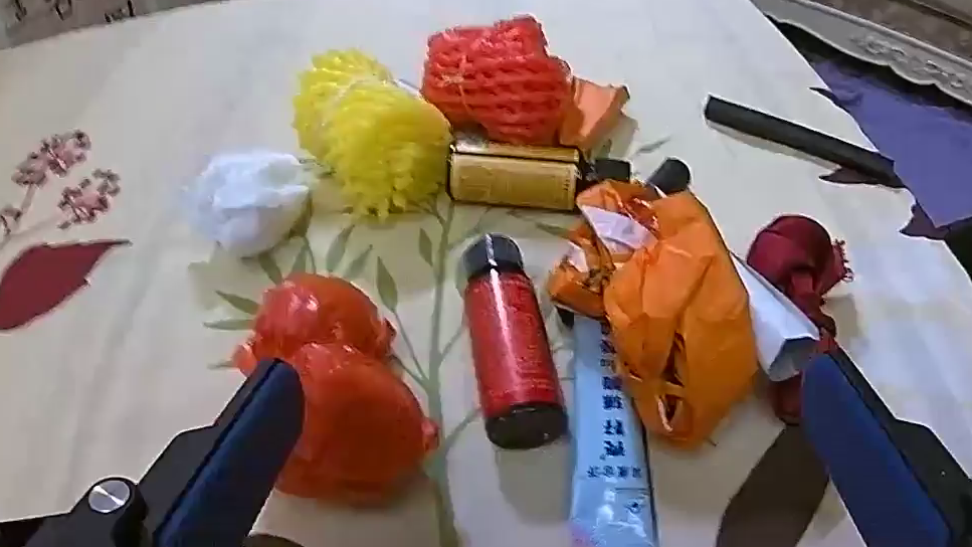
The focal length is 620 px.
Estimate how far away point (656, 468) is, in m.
0.166
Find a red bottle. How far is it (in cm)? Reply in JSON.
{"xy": [522, 403], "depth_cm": 16.1}
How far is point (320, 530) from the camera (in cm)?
14.7
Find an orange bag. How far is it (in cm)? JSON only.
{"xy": [650, 267], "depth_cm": 16.5}
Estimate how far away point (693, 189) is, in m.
0.259
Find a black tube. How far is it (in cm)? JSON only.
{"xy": [751, 122], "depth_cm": 28.4}
